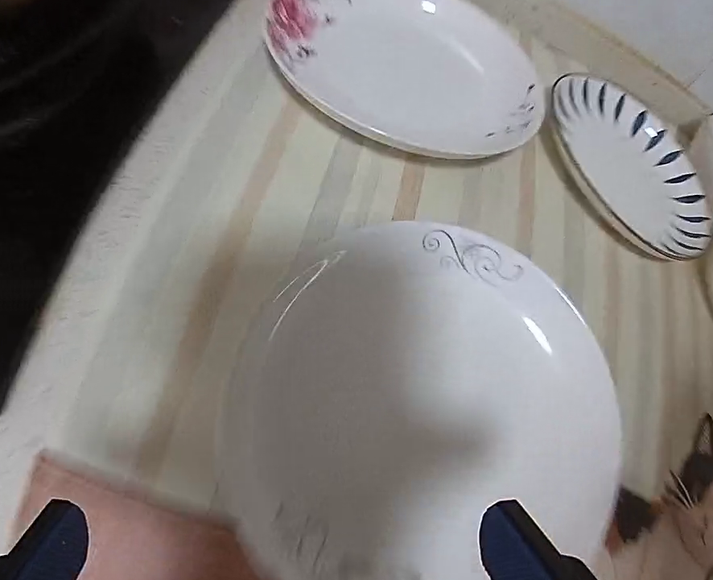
**Depth estimate for the blue-striped plate at (632, 167), please.**
0.390 meters.

**Check whether the floral plate at (402, 63) lies at a greater depth than the white plate at (418, 433). (yes/no)**
Yes.

**Is pixel (127, 483) in excess of 0.38 meters from the lens? (yes/no)**
No.

**How far away from the viewer does pixel (236, 297) sit?**
0.246 meters.

